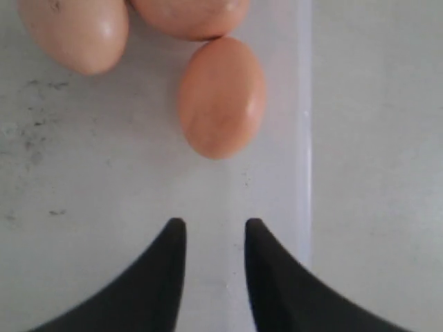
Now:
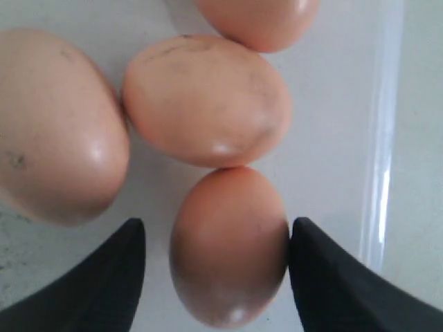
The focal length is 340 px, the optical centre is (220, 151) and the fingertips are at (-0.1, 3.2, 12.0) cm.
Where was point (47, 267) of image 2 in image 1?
[72, 124]
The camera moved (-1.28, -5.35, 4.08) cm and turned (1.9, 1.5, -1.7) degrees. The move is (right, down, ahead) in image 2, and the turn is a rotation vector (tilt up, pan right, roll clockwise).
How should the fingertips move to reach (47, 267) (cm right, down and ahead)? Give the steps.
Same point in image 1: (72, 124)
Lens distortion: small
With the camera's turn undone = (72, 124) rotated by (-1.9, -1.5, 1.7) degrees = (62, 131)
Disparity in y = 131 − 267 = -136 px
Pixels from centre = 131 − 151 = -20 px
Depth = (focal length × move down − pixels from centre × move ahead) / disparity = (340 × (-5.35) − (-20) × 4.08) / (-136) = (-1819 − (-81.6)) / (-136) = -1737.4 / (-136) = 12.8 cm
Right of the camera = (x − centre x) × depth / focal length = (47 − 220) × 12.8 / 340 = -6.5 cm
Down from the camera = (y − centre y) × depth / focal length = (267 − 151) × 12.8 / 340 = 4.4 cm
Offset = (right, down, depth) − fingertips = (-6.5, 4.4, 12.8) − (-0.1, 3.2, 12.0) = (-6.4, 1.2, 0.8) cm
Between the fingers? no
